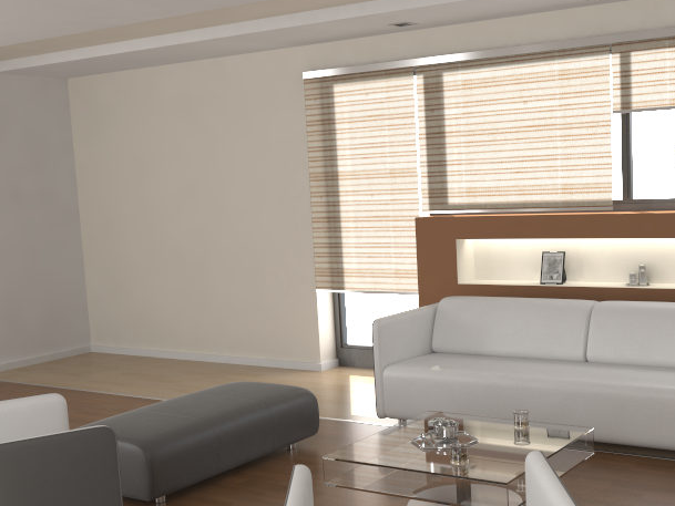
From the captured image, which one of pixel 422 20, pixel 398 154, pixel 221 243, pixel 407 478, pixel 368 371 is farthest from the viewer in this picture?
pixel 221 243

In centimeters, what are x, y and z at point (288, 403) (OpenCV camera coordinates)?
(-27, 83, 538)

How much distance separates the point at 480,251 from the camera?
6.99 metres

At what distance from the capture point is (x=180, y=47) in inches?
291

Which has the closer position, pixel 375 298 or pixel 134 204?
pixel 375 298

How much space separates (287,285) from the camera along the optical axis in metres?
7.88

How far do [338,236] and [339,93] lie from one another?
1065 millimetres

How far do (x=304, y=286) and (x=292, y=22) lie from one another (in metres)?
2.14

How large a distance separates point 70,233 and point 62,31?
3.07m

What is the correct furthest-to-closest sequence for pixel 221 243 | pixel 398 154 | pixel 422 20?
1. pixel 221 243
2. pixel 398 154
3. pixel 422 20

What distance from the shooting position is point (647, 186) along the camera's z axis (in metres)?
6.32

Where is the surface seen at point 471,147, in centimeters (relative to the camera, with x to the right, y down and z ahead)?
(93, -72, 677)

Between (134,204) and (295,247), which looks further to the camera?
(134,204)

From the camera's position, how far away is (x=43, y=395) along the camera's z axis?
4201 mm

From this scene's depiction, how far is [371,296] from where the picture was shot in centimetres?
771

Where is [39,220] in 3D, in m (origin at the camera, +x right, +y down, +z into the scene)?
(-2.62, -0.28, 8.92)

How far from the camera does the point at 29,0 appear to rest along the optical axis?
5.39 meters

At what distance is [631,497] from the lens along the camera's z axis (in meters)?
4.35

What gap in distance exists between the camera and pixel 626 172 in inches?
250

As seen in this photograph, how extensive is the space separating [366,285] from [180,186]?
205 centimetres

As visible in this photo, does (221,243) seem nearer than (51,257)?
Yes

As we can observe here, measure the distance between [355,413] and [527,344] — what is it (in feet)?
3.97

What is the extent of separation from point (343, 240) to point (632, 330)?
2.63 meters
